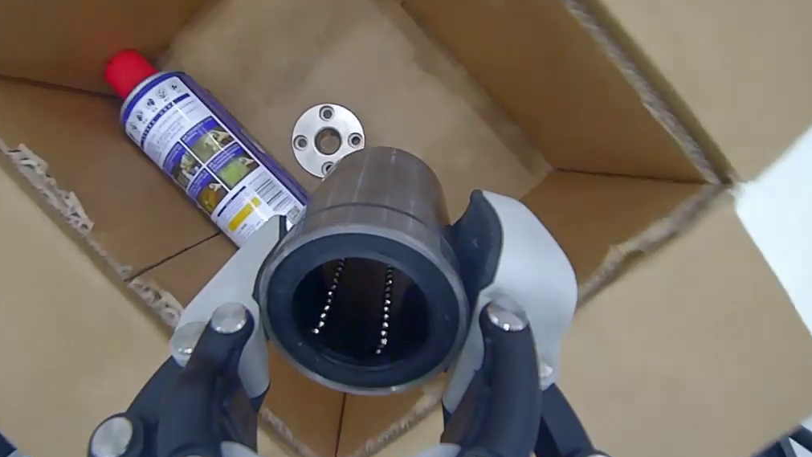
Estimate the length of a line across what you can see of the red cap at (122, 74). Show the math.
Actual span ≈ 3.2 cm
Opposite edges: (110, 85), (143, 57)
Apparent span = √((143 − 110)² + (85 − 57)²) = 43 px
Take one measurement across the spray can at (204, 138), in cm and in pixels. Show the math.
Actual span ≈ 6.2 cm
Opposite edges: (168, 175), (230, 113)
Apparent span = √((230 − 168)² + (175 − 113)²) = 88 px
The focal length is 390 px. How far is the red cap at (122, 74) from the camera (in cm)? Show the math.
Distance from the camera = focal length × actual span / apparent span = 390 × 3.2 / 43 = 29.0 cm
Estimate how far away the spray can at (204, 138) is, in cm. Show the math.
Distance from the camera = focal length × actual span / apparent span = 390 × 6.2 / 88 = 27.5 cm
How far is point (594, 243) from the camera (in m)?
0.185
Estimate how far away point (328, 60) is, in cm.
30.3
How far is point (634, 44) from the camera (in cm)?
14.3
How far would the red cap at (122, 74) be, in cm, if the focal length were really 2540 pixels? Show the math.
Distance from the camera = focal length × actual span / apparent span = 2540 × 3.2 / 43 = 189.0 cm
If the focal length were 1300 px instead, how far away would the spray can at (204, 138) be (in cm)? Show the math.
Distance from the camera = focal length × actual span / apparent span = 1300 × 6.2 / 88 = 91.6 cm
